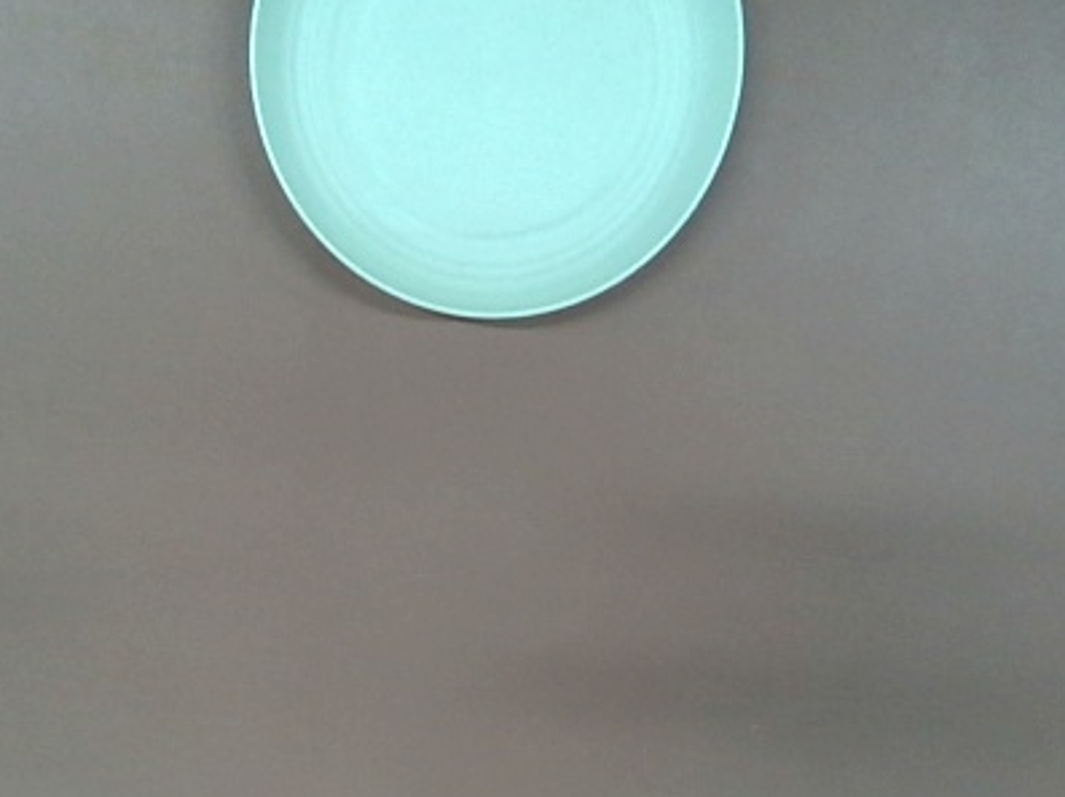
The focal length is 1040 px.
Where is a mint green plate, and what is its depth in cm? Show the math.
Position in the image: (500, 89)
Edges: (258, 114), (733, 114)
Apparent size = 733 − 258 = 475 px
True size ≈ 22.3 cm
Distance from the camera = focal length × true size ÷ apparent size = 1040 × 22.3 ÷ 475 = 48.8 cm
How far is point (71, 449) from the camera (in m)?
0.548
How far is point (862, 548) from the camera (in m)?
0.556
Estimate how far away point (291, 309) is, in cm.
52.8
